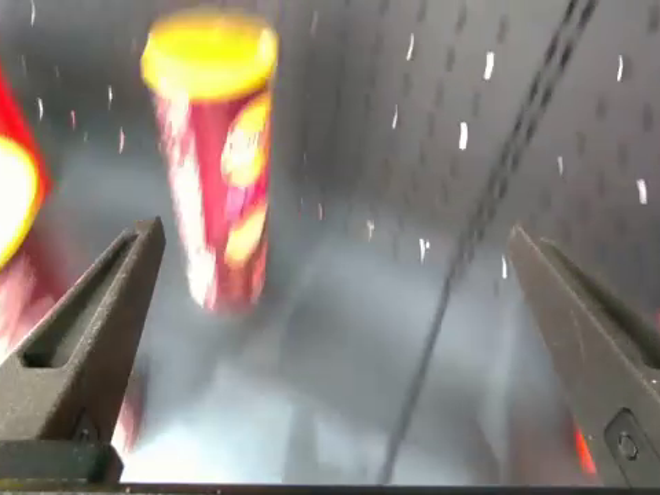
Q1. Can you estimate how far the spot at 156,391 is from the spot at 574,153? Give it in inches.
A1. Approximately 13.3 in.

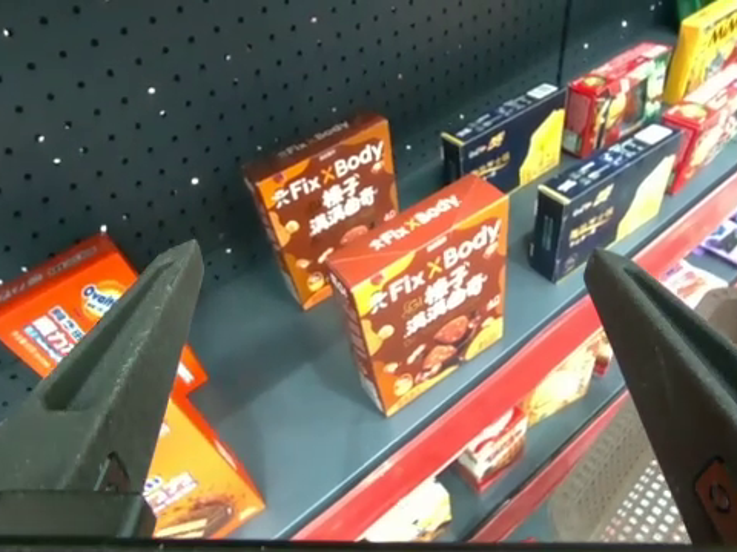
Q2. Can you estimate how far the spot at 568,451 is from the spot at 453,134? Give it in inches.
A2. Approximately 24.2 in.

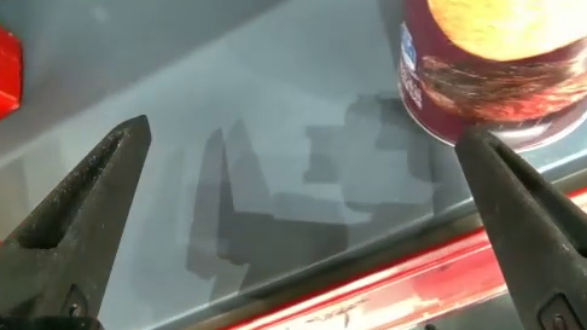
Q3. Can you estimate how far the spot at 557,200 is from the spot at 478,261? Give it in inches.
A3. Approximately 1.8 in.

